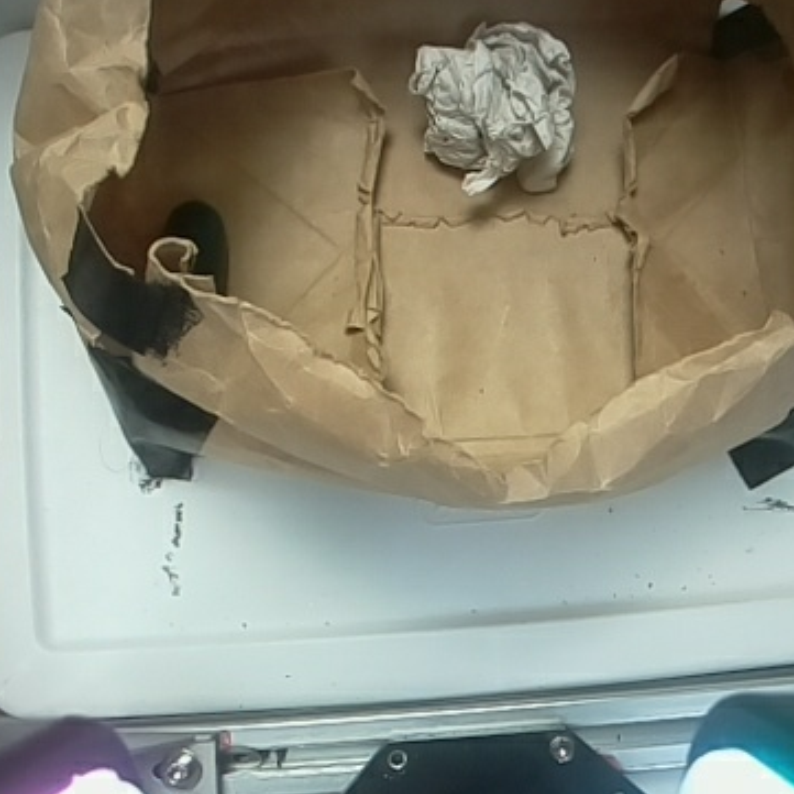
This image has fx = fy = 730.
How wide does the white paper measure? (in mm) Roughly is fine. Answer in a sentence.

My estimate is 56 mm.

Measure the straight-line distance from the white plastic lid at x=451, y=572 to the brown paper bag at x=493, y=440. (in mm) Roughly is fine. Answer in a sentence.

I'd say 54 mm.

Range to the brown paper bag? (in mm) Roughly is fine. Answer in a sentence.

It's roughly 284 mm from the lens.

